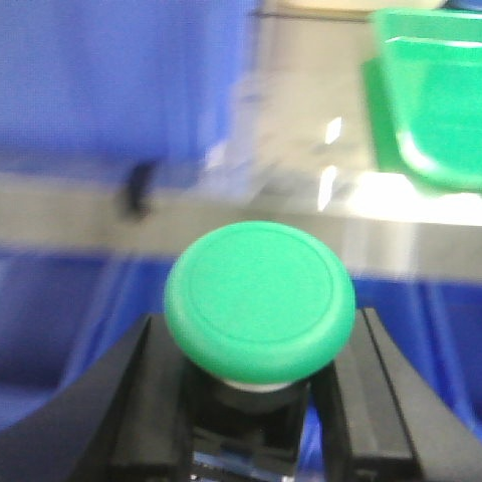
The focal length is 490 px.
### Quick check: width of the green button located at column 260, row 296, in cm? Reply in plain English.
From the image, the width of the green button located at column 260, row 296 is estimated at 3.4 cm.

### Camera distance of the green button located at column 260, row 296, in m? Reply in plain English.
The distance between the lens and the green button located at column 260, row 296 is 0.089 m.

